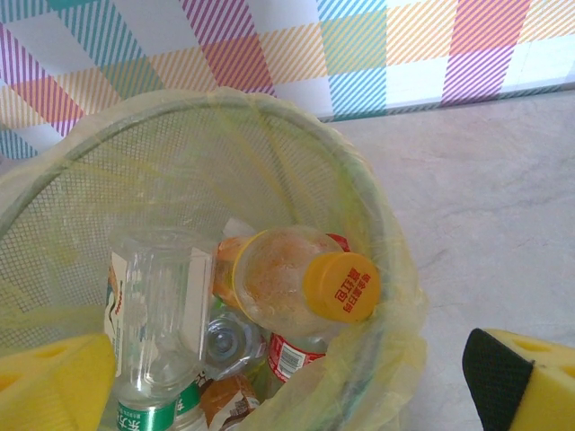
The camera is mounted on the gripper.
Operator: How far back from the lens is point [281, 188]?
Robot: Approx. 30.2 cm
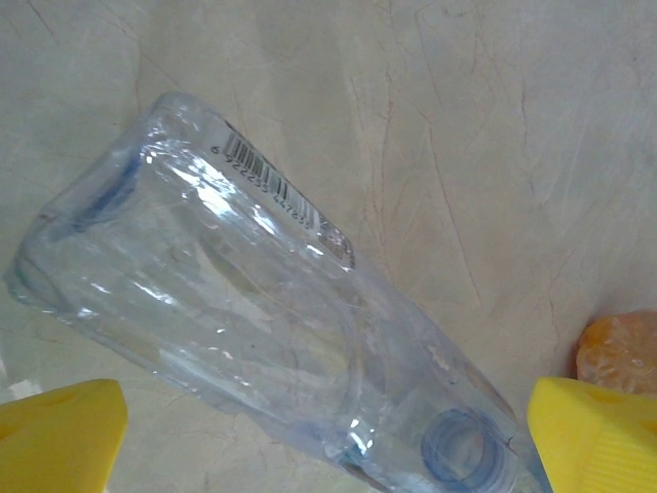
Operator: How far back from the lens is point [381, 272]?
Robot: Approx. 15.9 cm
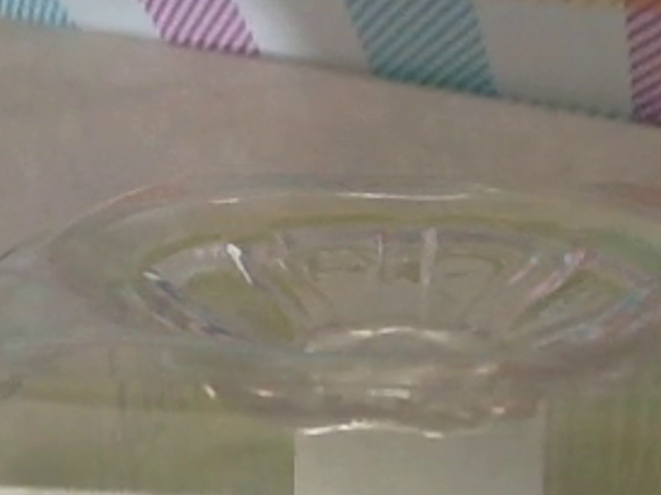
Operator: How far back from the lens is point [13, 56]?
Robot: Approx. 76.4 cm
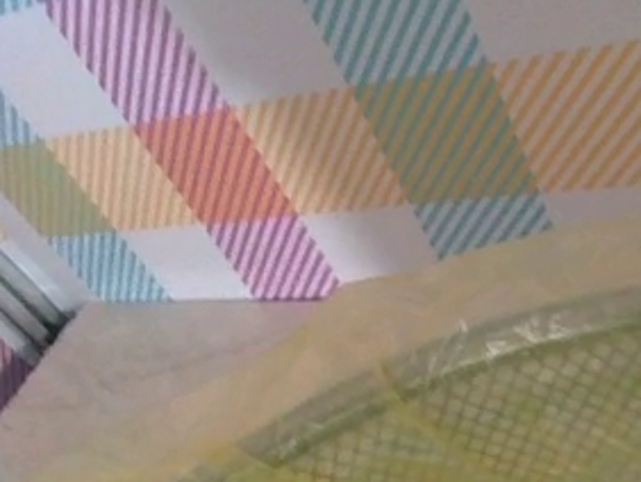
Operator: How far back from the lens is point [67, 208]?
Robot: Approx. 72.3 cm
